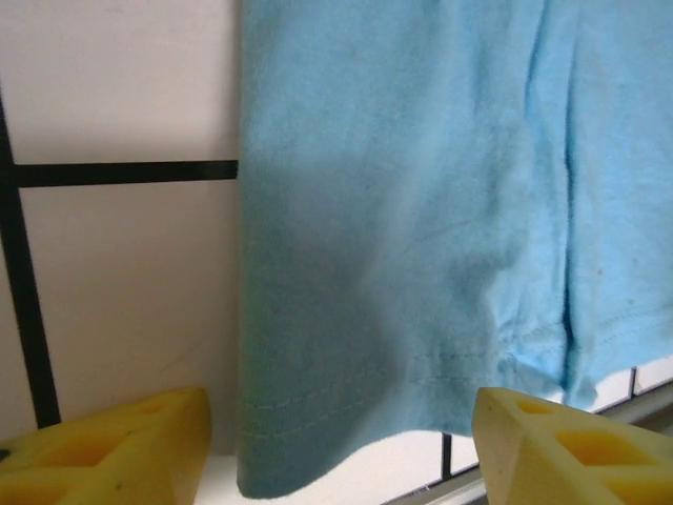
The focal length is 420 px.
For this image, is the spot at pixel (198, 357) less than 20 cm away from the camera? yes
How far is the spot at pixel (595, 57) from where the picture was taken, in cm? 12.5 cm
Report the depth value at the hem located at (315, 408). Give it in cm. 9.4 cm
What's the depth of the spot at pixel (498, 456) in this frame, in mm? 81 mm
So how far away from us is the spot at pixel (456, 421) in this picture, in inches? 4.5 in
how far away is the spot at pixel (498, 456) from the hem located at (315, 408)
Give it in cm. 3.9 cm
